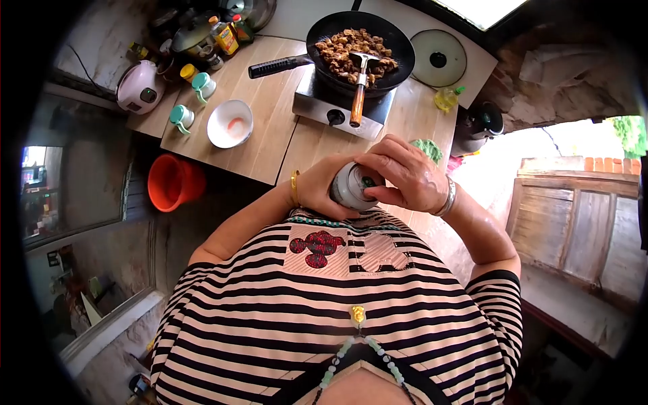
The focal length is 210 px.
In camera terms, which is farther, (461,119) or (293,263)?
(461,119)

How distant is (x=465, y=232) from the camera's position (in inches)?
10.67

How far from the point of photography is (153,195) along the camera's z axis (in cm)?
85.0

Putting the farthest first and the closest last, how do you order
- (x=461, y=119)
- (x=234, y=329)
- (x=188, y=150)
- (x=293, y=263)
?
(x=461, y=119) > (x=188, y=150) > (x=293, y=263) > (x=234, y=329)

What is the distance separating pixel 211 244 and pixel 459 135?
3.687ft

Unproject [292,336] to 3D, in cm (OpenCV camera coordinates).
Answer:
(-3.4, 9.8, 13.1)

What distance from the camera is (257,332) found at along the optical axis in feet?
0.426

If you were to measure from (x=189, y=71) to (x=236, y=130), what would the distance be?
0.346 m

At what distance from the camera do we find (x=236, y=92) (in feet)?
2.084

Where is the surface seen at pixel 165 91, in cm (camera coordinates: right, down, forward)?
(-77.1, -50.8, 57.4)

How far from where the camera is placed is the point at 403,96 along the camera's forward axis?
0.712m

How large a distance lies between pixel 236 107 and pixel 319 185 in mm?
552

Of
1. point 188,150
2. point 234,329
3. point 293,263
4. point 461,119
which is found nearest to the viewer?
point 234,329

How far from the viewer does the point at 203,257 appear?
0.930ft

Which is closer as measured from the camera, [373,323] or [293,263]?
[373,323]

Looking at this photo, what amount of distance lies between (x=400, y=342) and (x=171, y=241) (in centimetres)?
172.8

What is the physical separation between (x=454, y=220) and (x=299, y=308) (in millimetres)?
235

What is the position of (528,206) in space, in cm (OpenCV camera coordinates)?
(178.3, 1.0, 132.8)

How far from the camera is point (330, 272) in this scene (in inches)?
7.44

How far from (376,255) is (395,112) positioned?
2.170 ft

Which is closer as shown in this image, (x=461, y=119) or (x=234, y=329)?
(x=234, y=329)

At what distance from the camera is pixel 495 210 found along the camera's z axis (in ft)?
5.182

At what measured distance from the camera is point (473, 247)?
0.951 feet
